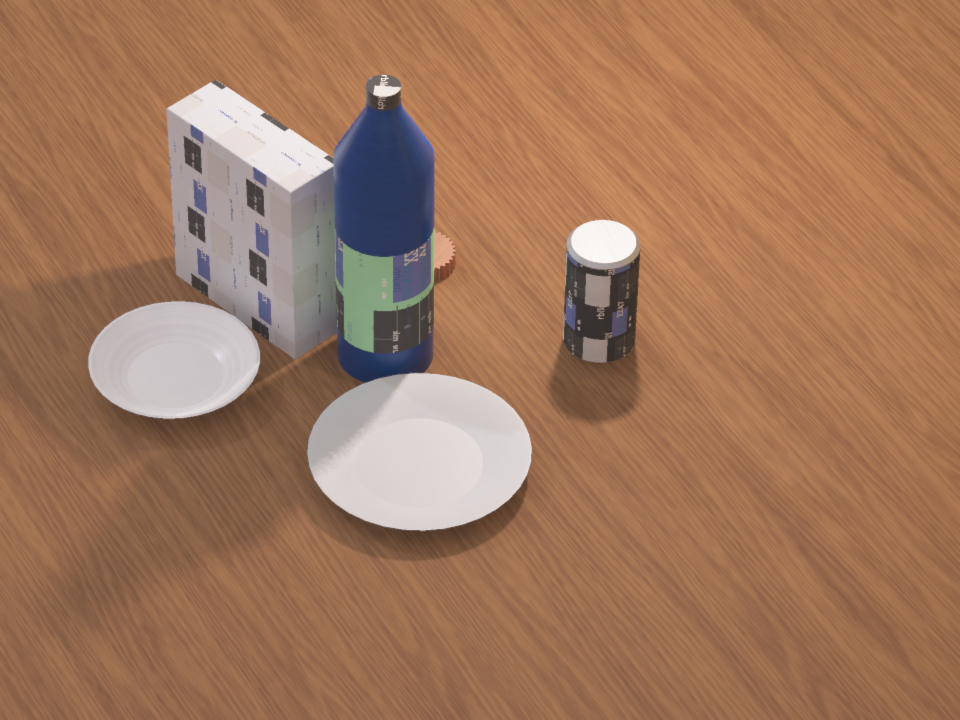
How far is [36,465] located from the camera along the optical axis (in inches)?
126.45

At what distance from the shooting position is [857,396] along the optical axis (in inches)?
129.52

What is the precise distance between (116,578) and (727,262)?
2.237 feet

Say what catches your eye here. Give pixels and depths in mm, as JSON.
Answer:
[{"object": "can", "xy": [601, 291], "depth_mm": 3252}, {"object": "bottle", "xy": [384, 239], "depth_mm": 3173}]

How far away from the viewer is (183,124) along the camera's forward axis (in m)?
3.25

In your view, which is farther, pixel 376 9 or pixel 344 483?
pixel 376 9

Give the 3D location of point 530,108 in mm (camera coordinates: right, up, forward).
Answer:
(50, 247, 3584)

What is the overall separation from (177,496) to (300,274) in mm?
231

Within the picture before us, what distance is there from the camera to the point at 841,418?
3269 millimetres

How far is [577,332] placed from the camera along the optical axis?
3296 millimetres

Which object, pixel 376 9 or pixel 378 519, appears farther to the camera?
pixel 376 9

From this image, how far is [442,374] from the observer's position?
3.30 m

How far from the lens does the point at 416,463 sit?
321.4cm

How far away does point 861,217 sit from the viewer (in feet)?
11.38

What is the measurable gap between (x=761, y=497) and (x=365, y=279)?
0.40 m

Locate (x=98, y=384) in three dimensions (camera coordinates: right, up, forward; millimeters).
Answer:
(-340, -22, 3254)

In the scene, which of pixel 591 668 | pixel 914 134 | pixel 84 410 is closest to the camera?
pixel 591 668

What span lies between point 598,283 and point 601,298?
18 mm
